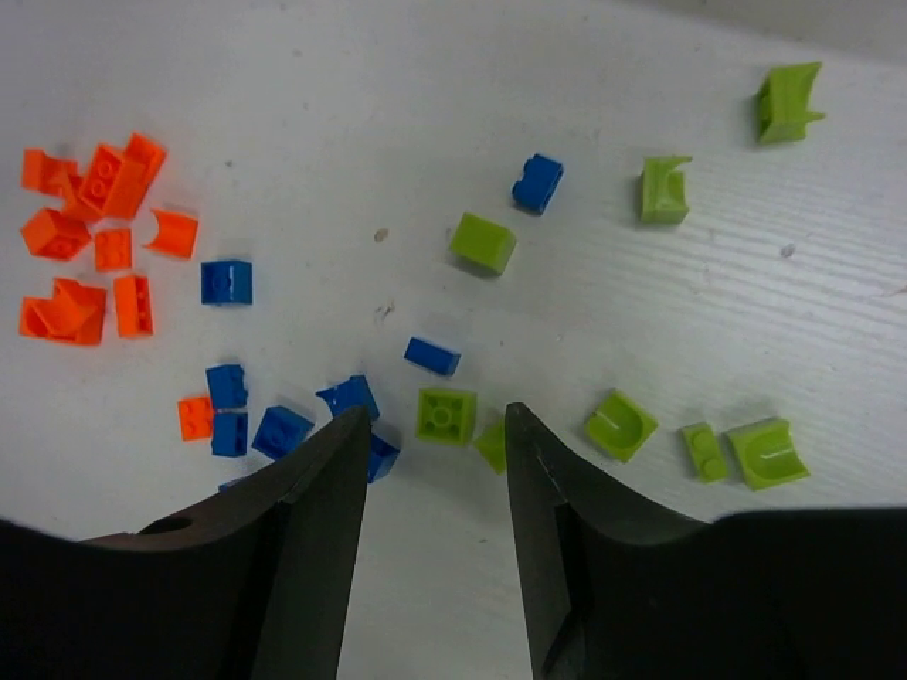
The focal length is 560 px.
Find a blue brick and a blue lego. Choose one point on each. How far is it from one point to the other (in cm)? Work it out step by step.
Blue brick: at (423, 353), depth: about 18.4 cm
Blue lego: at (543, 173), depth: about 17.7 cm
Difference across the image: about 6.9 cm
Depth difference = 18.4 - 17.7 = 0.7 cm
Distance = sqrt(difference across the image^2 + depth difference^2) = sqrt(6.9^2 + 0.7^2) = 6.9 cm
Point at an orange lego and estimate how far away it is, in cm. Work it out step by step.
Pixel: (54, 237)
Opposite edges: (35, 255), (71, 219)
Apparent span = sqrt((71 - 35)^2 + (255 - 219)^2) = 51 px
Real span: about 2.0 cm
Depth = focal length * real span / apparent span = 560 * 2.0 / 51 = 22.0 cm
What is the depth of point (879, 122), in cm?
16.0
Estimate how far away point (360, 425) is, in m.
0.131
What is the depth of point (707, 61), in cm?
17.2
